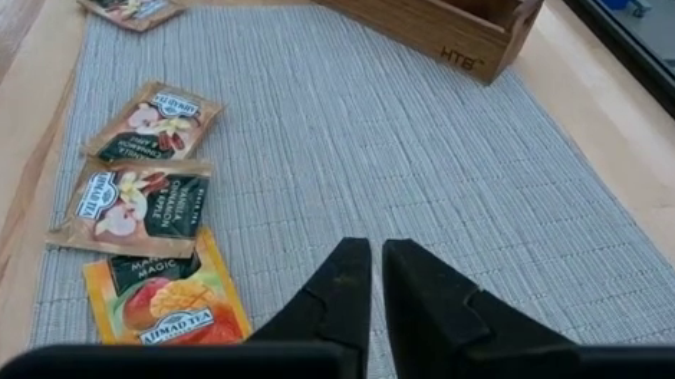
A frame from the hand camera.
Pixel (562,49) appears at a camera distance of 0.450 m.
Taking depth into account, pixel (634,302) and pixel (92,76) are 0.384 m apart.
The Euclidean distance from pixel (401,162) to pixel (371,22) measures 0.176 m.
From where the picture was taken, pixel (92,76) is about 0.333 m away.
From pixel (562,49) to pixel (460,223) it is 0.269 m.
Of pixel (460,223) and pixel (371,22), the more distant from the viewpoint is pixel (371,22).
